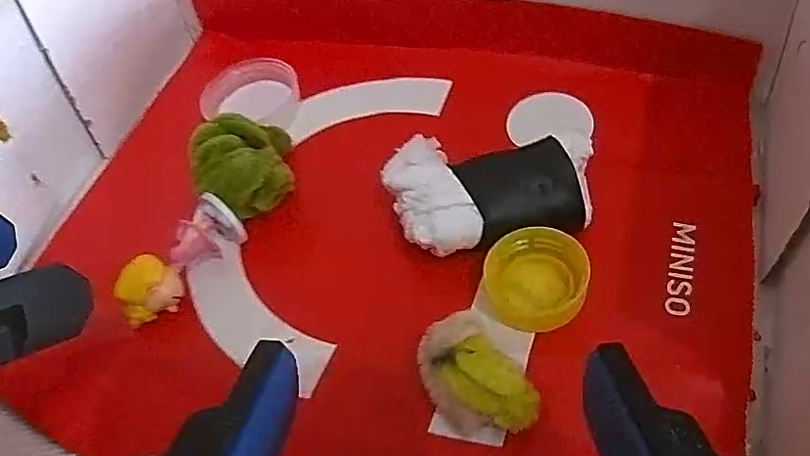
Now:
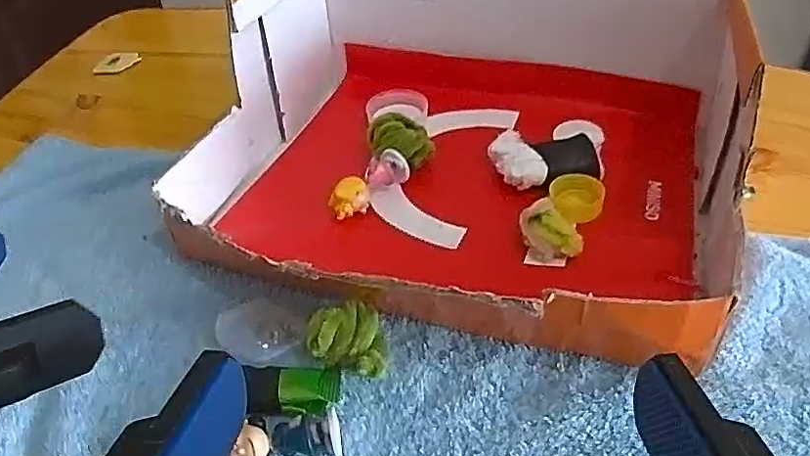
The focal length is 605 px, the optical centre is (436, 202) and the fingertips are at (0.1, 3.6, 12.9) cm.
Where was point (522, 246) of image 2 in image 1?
[425, 400]
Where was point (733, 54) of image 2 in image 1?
out of view
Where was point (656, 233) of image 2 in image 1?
[682, 349]
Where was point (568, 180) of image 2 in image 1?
[520, 240]
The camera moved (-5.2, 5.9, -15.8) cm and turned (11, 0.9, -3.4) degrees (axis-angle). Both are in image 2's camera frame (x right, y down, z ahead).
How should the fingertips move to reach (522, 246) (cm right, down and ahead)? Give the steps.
Same point in image 1: (425, 400)
Lens distortion: small
Corrected for the turn = (425, 400) rotated by (-11, -0.9, 3.4) degrees = (398, 538)
Shift in y = 538 − 246 = 292 px
Pixels from centre = 538 − 202 = 336 px
Depth = (focal length × move down − pixels from centre × move ahead) ÷ shift = (605 × 5.9 − 336 × (-15.8)) ÷ 292 = (3569.5 − (-5308.8)) ÷ 292 = 8878.3 ÷ 292 = 30.4 cm
Right of the camera = (x − centre x) × depth ÷ focal length = (522 − 436) × 30.4 ÷ 605 = 4.3 cm
Down from the camera = (y − centre y) × depth ÷ focal length = (246 − 202) × 30.4 ÷ 605 = 2.2 cm
From the fingertips = (right, down, depth) − fingertips = (4.3, 2.2, 30.4) − (0.1, 3.6, 12.9) = (4.2, -1.4, 17.5) cm
Between the fingers? no
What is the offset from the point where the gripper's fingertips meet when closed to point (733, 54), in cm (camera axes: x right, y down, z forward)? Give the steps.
Same point in image 1: out of view, so can't triangulate
Depth by eye ≈ 29.4 cm
Right of the camera ≈ 16.2 cm
Down from the camera ≈ -8.0 cm
From the fingertips = (right, down, depth) − fingertips = (16.2, -8.0, 29.4) − (0.1, 3.6, 12.9) = (16.1, -11.6, 16.5) cm
Between the fingers? no
